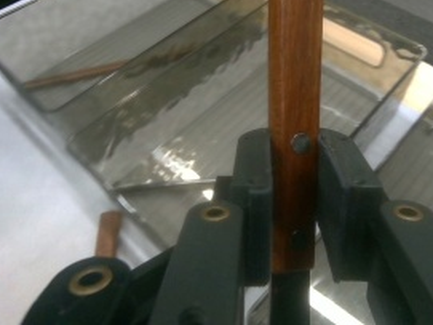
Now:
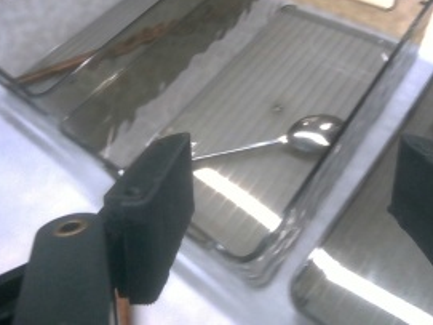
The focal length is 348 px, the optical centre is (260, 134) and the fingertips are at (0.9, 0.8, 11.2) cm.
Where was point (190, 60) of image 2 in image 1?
[191, 89]
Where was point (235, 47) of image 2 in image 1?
[234, 81]
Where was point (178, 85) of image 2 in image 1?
[176, 111]
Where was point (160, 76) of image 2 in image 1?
[162, 102]
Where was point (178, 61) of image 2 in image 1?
[179, 90]
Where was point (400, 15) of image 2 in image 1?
[385, 73]
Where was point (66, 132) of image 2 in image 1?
[71, 149]
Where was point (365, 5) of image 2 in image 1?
[356, 59]
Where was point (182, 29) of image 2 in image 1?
[189, 63]
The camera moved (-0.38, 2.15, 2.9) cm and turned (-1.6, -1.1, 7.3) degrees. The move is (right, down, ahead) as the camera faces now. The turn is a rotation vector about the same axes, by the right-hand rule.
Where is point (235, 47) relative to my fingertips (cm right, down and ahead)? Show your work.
Same point in image 1: (234, 81)
Lens distortion: small
With the camera's turn undone = (234, 81) rotated by (1.6, 1.1, -7.3) degrees = (233, 74)
Parallax in y = 74 - 47 = 27 px
Pixels from centre = 74 - 134 = -60 px
Depth = (focal length · move down - pixels from centre · move ahead) / parallax = (348 · 2.15 - (-60) · 2.9) / 27 = (748.2 - (-174)) / 27 = 922.2 / 27 = 34.2 cm
Right of the camera = (x - centre x) · depth / focal length = (235 - 260) · 34.2 / 348 = -2.5 cm
Down from the camera = (y - centre y) · depth / focal length = (47 - 134) · 34.2 / 348 = -8.6 cm
Offset = (right, down, depth) - fingertips = (-2.5, -8.6, 34.2) - (0.9, 0.8, 11.2) = (-3.4, -9.4, 23.0) cm
Is that point where the fingertips would close? no
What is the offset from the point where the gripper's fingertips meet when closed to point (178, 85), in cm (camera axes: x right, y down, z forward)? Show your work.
Same point in image 1: (176, 111)
Lens distortion: small
With the camera's turn undone = (176, 111) rotated by (1.6, 1.1, -7.3) degrees = (180, 112)
Parallax in y = 112 - 85 = 27 px
Pixels from centre = 112 - 134 = -22 px
Depth = (focal length · move down - pixels from centre · move ahead) / parallax = (348 · 2.15 - (-22) · 2.9) / 27 = (748.2 - (-63.8)) / 27 = 812 / 27 = 30.1 cm
Right of the camera = (x - centre x) · depth / focal length = (178 - 260) · 30.1 / 348 = -7.1 cm
Down from the camera = (y - centre y) · depth / focal length = (85 - 134) · 30.1 / 348 = -4.2 cm
Offset = (right, down, depth) - fingertips = (-7.1, -4.2, 30.1) - (0.9, 0.8, 11.2) = (-8.0, -5.0, 18.9) cm
Is that point where the fingertips would close? no
